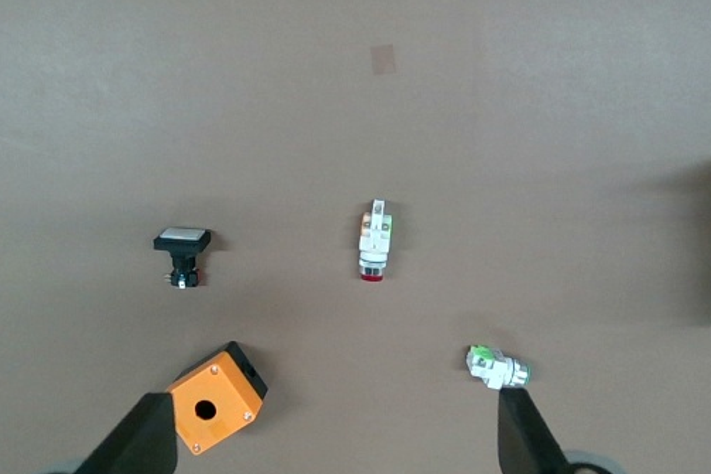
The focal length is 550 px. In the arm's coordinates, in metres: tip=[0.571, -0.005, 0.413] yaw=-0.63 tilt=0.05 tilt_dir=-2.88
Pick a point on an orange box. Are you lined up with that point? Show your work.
Orange box: pixel (215, 398)
Spot straight below the gripper: (378, 204)
Offset right in the image ~ -0.166 m
Offset up in the image ~ -0.185 m
Image right, in the arm's axes = (cos(yaw), sin(yaw)) = (cos(-0.63), sin(-0.63)) = (0.808, -0.589)
Image up, in the arm's axes = (-sin(yaw), cos(yaw)) = (0.589, 0.808)
Move = offset right * image right + offset up * image up = -0.166 * (0.808, -0.589) + (-0.185) * (0.589, 0.808) = (-0.243, -0.052) m
Target = tip + move = (0.571, -0.005) + (-0.243, -0.052) = (0.328, -0.057) m
Distance to move = sqrt((-0.243)**2 + (-0.052)**2) = 0.249 m
Lined up (within 0.02 m)? 0.249 >= 0.02, so no
